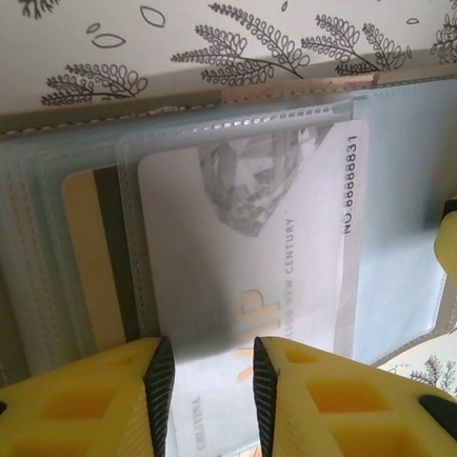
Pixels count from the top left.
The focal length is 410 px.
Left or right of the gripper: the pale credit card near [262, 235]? right
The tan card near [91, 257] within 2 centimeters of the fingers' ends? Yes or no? no
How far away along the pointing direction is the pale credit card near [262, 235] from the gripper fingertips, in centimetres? 1.3 centimeters
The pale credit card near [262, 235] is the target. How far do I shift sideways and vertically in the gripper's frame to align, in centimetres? 1.2 centimeters right, 2.4 centimeters up
